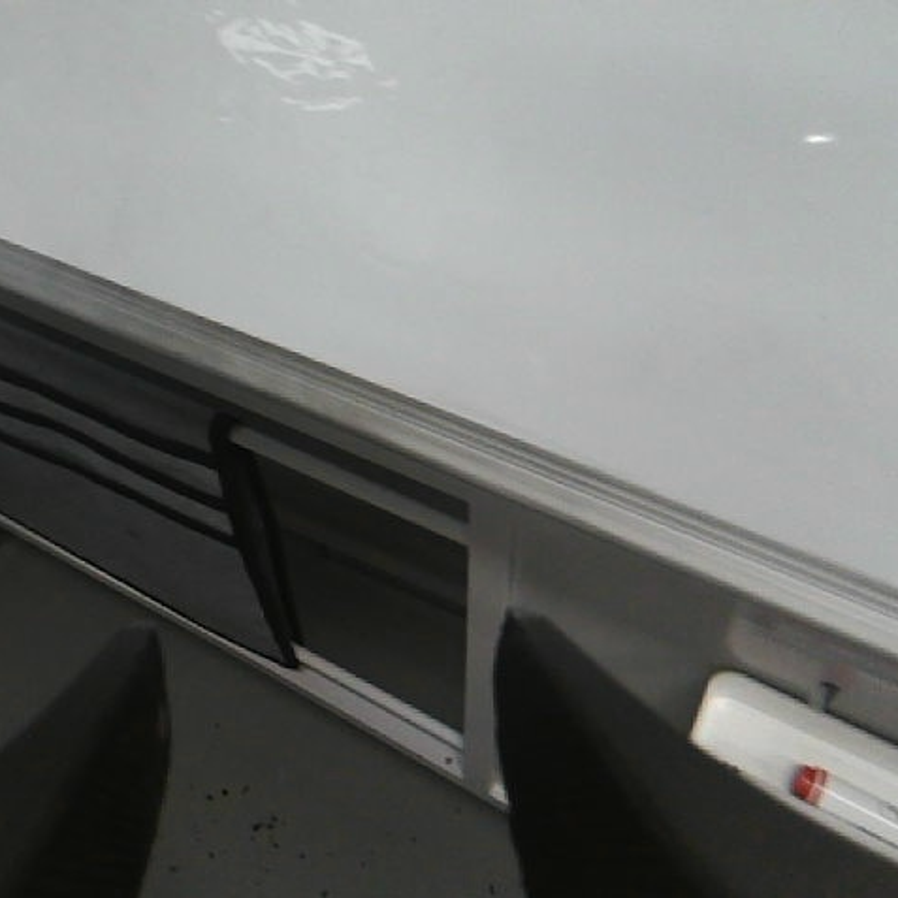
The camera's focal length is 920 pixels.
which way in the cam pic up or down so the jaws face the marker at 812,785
Down
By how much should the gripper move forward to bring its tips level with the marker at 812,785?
~18.8 centimetres
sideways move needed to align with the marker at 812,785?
18.7 centimetres to the right
